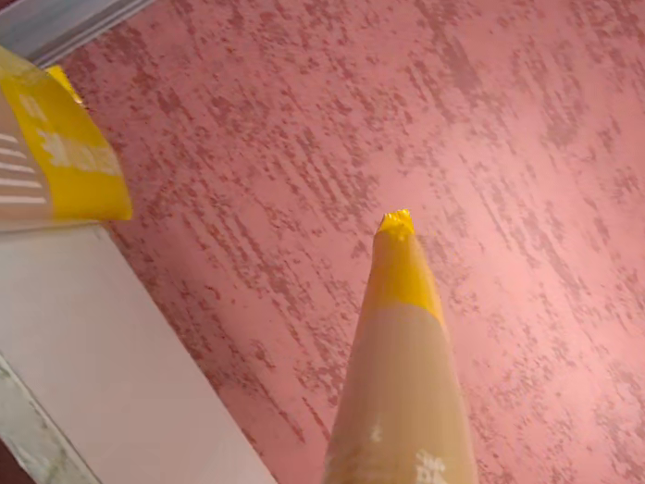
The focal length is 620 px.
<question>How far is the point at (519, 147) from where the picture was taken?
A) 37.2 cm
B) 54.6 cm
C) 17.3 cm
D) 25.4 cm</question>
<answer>B</answer>
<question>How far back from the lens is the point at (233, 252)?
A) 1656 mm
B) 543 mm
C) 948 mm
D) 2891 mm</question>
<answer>B</answer>
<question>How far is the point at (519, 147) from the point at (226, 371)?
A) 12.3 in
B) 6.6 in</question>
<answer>A</answer>
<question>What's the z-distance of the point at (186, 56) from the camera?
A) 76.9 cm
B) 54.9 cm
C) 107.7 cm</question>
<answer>B</answer>
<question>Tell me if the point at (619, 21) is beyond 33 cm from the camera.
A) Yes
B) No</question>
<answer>A</answer>
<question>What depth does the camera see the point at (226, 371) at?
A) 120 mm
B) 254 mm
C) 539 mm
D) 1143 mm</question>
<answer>C</answer>
